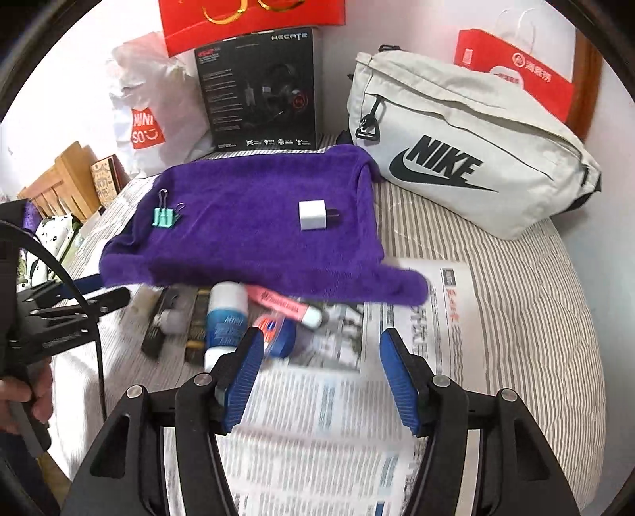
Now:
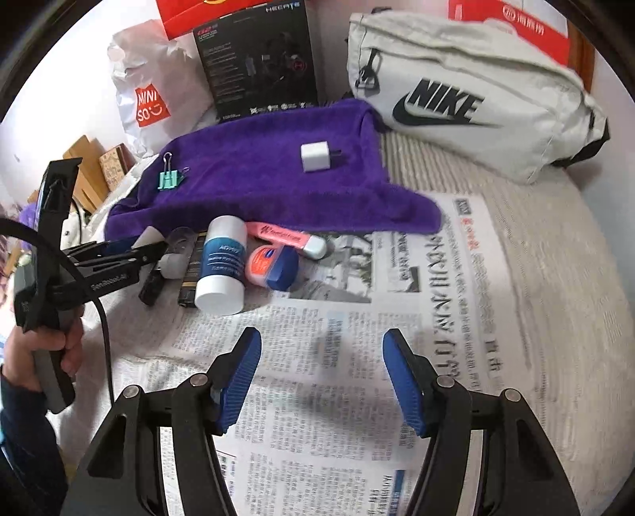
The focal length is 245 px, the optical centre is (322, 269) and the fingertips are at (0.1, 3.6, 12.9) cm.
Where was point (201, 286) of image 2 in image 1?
[210, 357]
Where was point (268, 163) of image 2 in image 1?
[264, 213]
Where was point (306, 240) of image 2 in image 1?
[304, 311]
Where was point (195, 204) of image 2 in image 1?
[192, 253]
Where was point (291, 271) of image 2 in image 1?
[291, 342]
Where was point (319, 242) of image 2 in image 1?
[316, 315]
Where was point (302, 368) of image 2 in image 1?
[302, 428]
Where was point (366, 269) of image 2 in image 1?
[357, 341]
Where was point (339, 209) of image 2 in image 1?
[336, 284]
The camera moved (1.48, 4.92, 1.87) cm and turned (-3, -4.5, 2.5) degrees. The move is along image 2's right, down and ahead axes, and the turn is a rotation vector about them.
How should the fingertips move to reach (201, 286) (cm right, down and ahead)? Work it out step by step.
Match in image 1: (210, 357)
Lens distortion: too large to triangulate
Estimated depth: about 15.3 cm
Right of the camera: about -8.3 cm
Down from the camera: about 1.1 cm
Offset = (right, down, depth) - fingertips = (-8.3, 1.1, 15.3) - (0.1, 3.6, 12.9) = (-8.4, -2.5, 2.4) cm
Would the fingertips close on that exact spot? no
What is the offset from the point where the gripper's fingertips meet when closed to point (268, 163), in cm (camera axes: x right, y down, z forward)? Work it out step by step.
Match in image 1: (264, 213)
Lens distortion: too large to triangulate
Estimated depth: about 28.0 cm
Right of the camera: about -6.9 cm
Down from the camera: about -13.3 cm
Offset = (right, down, depth) - fingertips = (-6.9, -13.3, 28.0) - (0.1, 3.6, 12.9) = (-7.0, -16.9, 15.1) cm
Would the fingertips close on that exact spot? no
